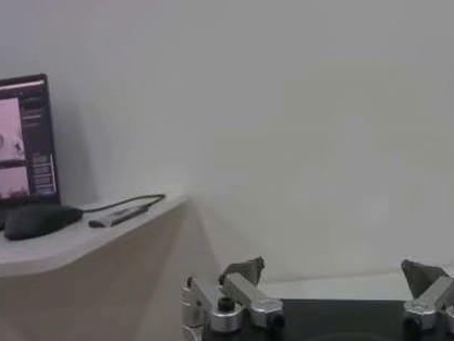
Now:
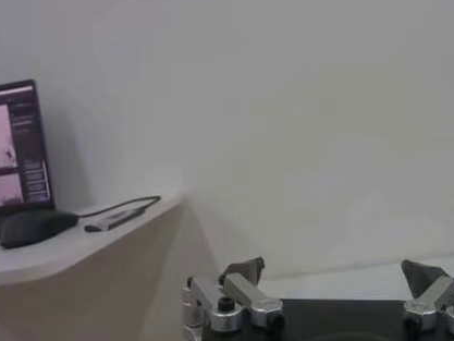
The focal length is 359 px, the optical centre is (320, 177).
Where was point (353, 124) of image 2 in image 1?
[359, 130]
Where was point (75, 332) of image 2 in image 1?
[74, 327]
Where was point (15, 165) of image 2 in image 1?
[23, 158]
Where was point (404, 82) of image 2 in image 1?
[412, 90]
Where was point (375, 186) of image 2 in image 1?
[379, 193]
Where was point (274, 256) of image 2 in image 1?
[276, 259]
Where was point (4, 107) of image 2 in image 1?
[15, 100]
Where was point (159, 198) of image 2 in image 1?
[163, 197]
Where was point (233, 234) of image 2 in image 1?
[235, 235]
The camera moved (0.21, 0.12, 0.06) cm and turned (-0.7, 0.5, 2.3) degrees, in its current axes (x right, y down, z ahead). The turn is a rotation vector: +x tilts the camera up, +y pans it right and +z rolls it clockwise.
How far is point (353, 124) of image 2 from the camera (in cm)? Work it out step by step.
Match in image 1: (359, 130)
Lens distortion: small
With the camera's turn undone = (359, 130) rotated by (0.7, -0.5, -2.3) degrees = (354, 124)
Disparity in x = 354 - 353 = 1 px, too small to triangulate
Estimated depth ~ 68.3 cm
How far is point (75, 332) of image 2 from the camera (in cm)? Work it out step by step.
Match in image 1: (74, 327)
Lens distortion: small
With the camera's turn undone = (74, 327) rotated by (0.7, -0.5, -2.3) degrees = (77, 333)
Disparity in x = 77 - 75 = 2 px, too small to triangulate
Estimated depth ~ 81.3 cm
